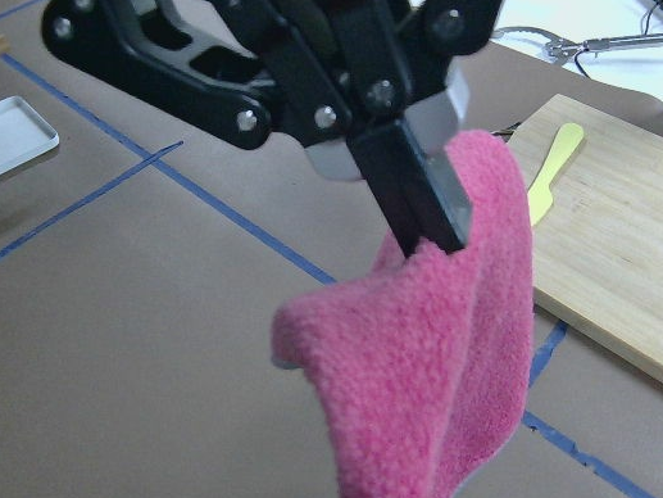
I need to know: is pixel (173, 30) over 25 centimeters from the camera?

no

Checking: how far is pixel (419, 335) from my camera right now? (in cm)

approx. 16.6 centimeters

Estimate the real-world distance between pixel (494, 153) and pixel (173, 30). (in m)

approx. 0.110 meters

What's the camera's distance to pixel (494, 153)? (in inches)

approx. 7.9 inches

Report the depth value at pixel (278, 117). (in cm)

approx. 15.2 centimeters

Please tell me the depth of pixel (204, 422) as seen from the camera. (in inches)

approx. 16.0 inches

